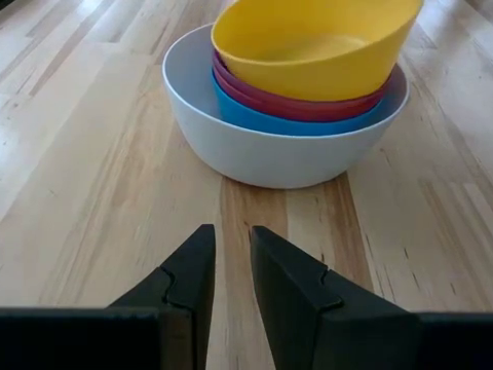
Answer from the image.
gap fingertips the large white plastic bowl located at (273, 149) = 3.3in
